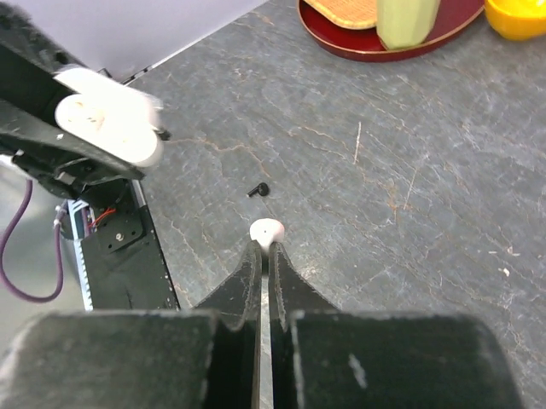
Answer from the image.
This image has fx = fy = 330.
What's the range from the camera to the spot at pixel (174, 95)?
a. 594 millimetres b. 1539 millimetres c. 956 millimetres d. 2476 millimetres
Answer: a. 594 millimetres
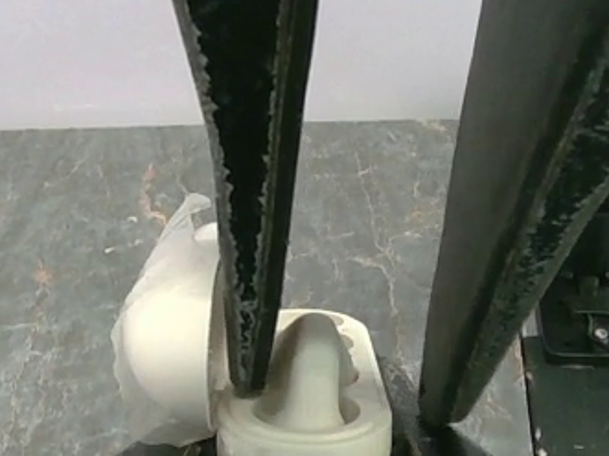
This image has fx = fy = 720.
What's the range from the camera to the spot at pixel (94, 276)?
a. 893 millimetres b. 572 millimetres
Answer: b. 572 millimetres
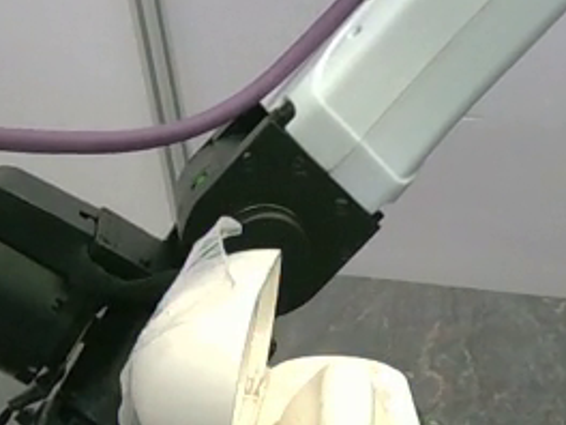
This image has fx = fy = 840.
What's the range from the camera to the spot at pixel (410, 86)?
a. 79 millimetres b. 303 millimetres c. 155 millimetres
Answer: b. 303 millimetres
